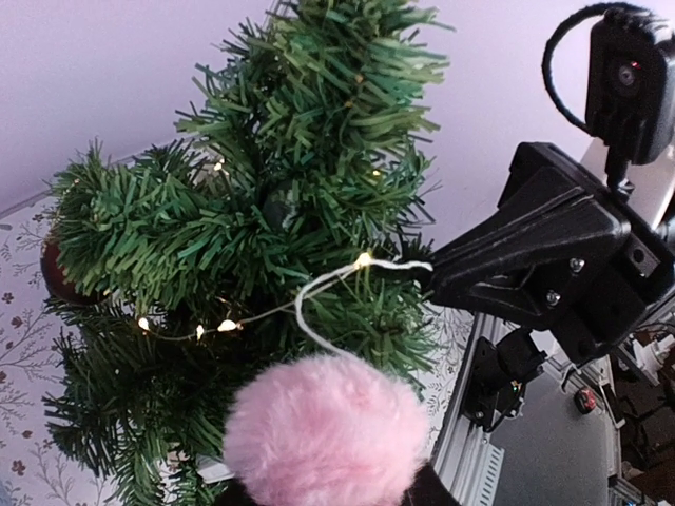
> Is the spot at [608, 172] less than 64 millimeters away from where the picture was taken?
no
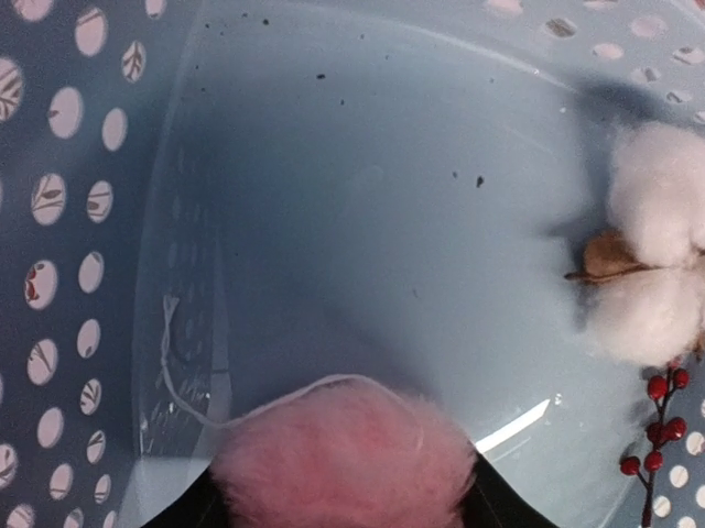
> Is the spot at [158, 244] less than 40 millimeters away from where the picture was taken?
no
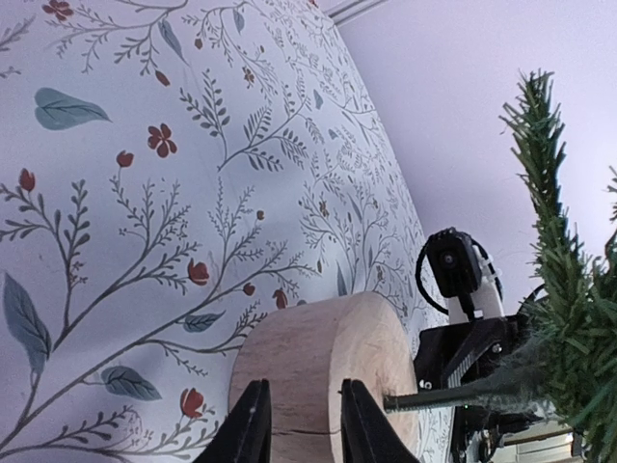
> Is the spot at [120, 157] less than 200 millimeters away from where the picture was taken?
yes
